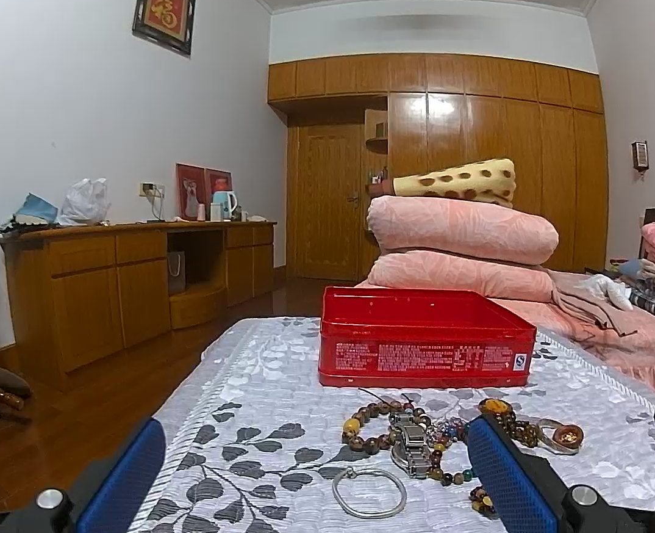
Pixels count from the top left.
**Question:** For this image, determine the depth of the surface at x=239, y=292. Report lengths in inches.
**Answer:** 104.6 inches.

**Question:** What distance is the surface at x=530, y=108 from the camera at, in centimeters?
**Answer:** 308.1 centimeters.

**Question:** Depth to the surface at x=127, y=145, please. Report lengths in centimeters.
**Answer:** 207.0 centimeters.

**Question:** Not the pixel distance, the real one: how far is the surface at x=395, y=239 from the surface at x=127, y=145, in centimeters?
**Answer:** 185.2 centimeters.

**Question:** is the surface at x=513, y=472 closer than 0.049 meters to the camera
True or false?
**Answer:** False.

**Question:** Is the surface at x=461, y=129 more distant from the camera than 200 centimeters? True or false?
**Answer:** True.

